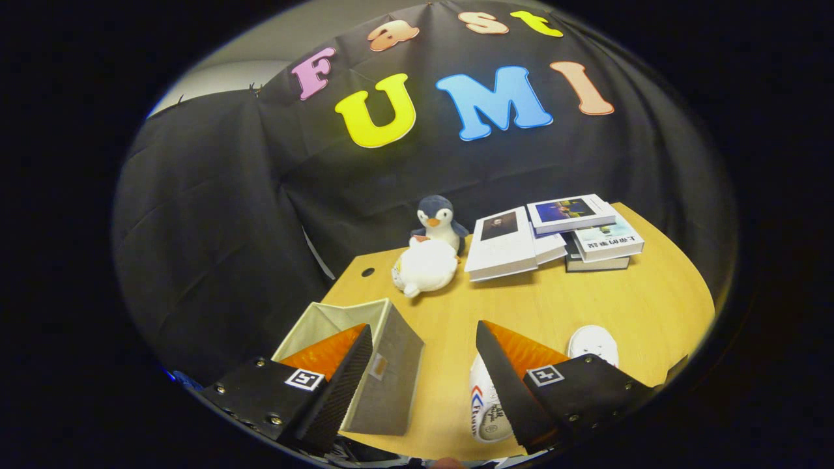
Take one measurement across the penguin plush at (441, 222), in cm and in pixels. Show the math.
Actual size ≈ 16.6 cm
Endpoints: (417, 212), (468, 233)
Size in pixels = √((468 − 417)² + (233 − 212)²) = 55 px
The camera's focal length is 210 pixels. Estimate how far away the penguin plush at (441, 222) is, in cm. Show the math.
Depth = focal length × actual size ÷ size in pixels = 210 × 16.6 ÷ 55 = 63.4 cm
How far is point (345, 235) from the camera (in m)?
1.03
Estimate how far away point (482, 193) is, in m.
0.76
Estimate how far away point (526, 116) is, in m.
0.56
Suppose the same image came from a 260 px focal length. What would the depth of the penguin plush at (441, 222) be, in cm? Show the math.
Depth = focal length × actual size ÷ size in pixels = 260 × 16.6 ÷ 55 = 78.5 cm
